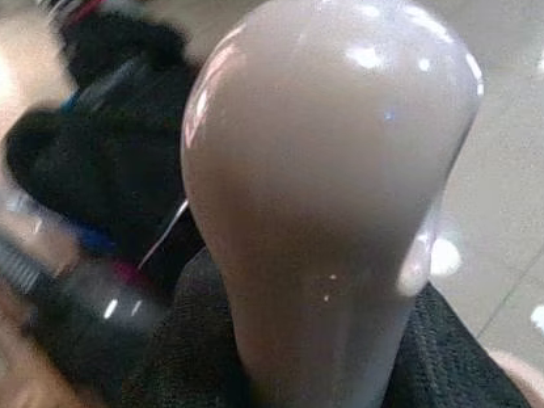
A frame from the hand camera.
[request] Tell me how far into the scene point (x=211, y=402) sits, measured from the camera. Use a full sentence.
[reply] Measured from the camera, point (x=211, y=402) is 5.9 cm away.
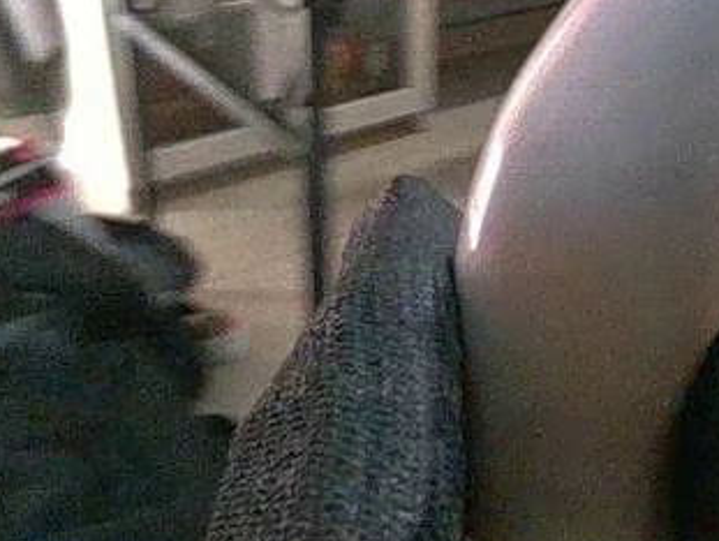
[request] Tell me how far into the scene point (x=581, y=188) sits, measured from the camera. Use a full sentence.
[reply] Measured from the camera, point (x=581, y=188) is 6.3 cm away.
